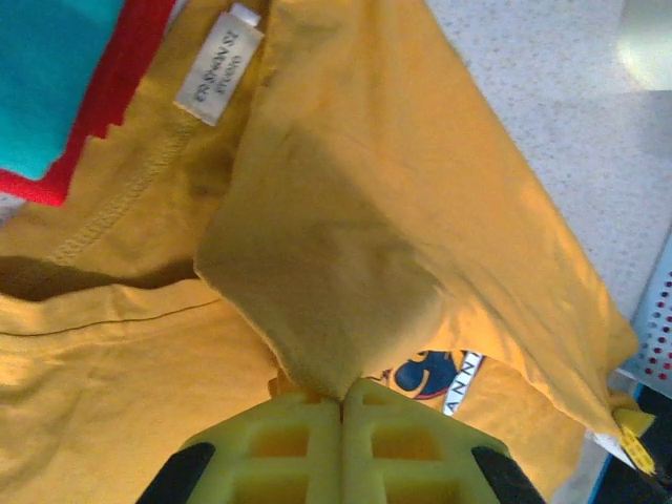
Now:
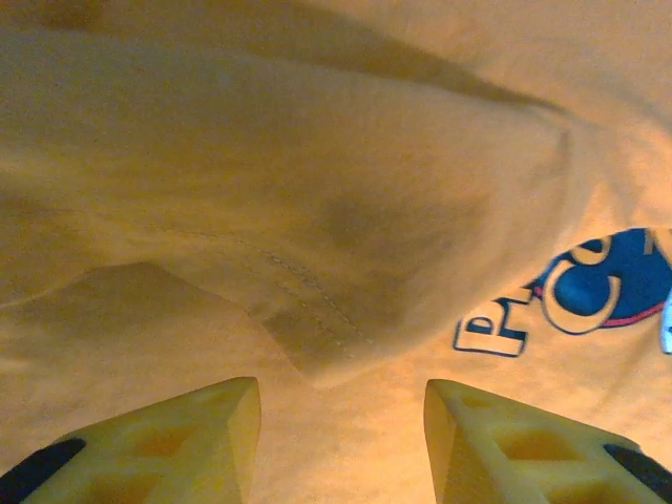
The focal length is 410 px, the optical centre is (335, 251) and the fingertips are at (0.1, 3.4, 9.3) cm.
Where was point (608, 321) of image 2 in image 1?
[418, 395]
